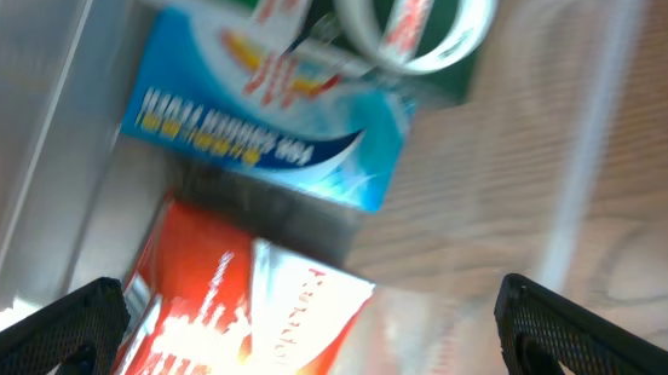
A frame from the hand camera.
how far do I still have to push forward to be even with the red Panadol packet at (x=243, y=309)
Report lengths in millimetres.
33 mm
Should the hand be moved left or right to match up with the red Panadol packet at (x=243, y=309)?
Left
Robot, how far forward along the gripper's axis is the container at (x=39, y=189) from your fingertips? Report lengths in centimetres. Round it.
6 cm
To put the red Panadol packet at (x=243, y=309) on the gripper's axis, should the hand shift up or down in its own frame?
Down
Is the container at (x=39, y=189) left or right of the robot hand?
Left
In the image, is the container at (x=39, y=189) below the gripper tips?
No
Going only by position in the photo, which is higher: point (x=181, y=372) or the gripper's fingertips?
The gripper's fingertips
